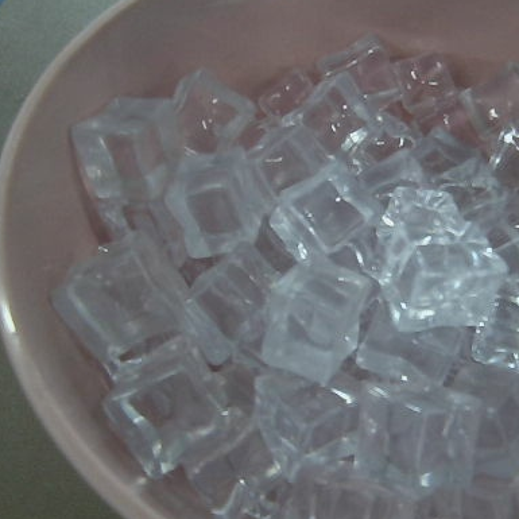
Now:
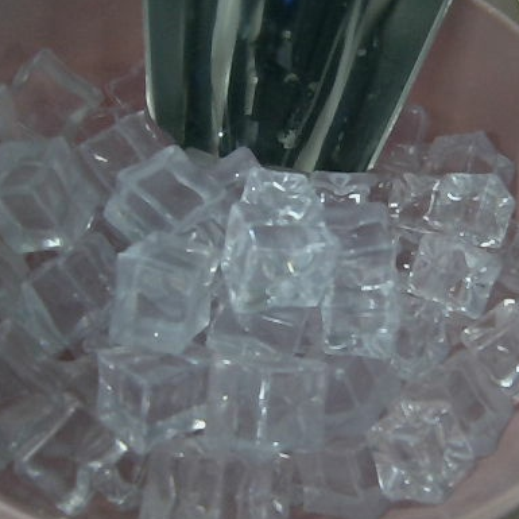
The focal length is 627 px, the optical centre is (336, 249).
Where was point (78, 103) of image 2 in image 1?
[231, 116]
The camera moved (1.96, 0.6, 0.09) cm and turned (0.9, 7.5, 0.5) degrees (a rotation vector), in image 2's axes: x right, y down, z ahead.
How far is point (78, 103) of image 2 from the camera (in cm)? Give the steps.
Match in image 1: (231, 116)
Lens distortion: small
Without the rotation = (231, 116) rotated by (-0.9, -7.5, -0.5) degrees = (144, 124)
Disparity in x = 144 - 78 = 66 px
Pixels from centre = 144 - 336 = -192 px
Depth = (focal length * move right - pixels from centre * move ahead) / disparity = (627 * 1.96 - (-192) * 0.09) / 66 = (1228.92 - (-17.28)) / 66 = 1246.2 / 66 = 18.9 cm
